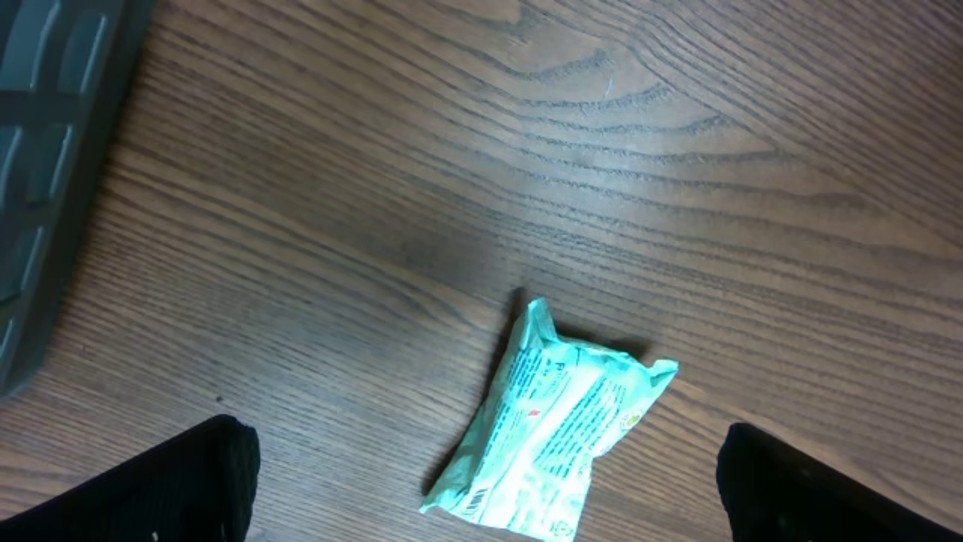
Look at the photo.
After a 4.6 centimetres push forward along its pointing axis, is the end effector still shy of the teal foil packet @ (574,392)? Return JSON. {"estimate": true}
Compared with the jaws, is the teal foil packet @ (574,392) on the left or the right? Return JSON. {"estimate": "right"}
